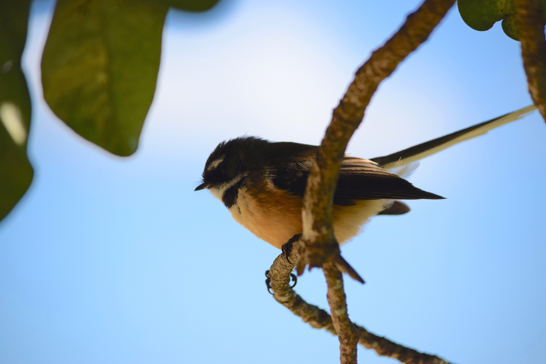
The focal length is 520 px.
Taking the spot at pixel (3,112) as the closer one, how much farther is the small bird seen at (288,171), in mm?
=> 114
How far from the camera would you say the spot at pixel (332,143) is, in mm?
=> 127
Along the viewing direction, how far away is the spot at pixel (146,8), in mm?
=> 112
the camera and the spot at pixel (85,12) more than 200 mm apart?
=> No.
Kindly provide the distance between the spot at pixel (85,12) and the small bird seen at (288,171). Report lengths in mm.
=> 120
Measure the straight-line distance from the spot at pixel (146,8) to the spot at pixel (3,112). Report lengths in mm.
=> 36
